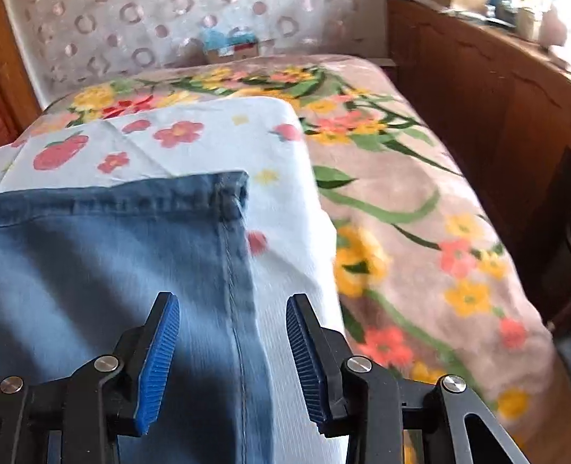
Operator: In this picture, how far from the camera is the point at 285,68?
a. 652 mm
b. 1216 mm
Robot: b
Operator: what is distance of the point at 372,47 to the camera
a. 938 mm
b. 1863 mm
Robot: b
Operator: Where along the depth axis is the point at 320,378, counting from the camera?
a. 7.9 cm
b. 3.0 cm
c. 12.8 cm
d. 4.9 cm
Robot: a
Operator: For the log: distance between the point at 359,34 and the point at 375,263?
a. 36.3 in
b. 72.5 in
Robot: b
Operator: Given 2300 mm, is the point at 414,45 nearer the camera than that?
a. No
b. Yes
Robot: b
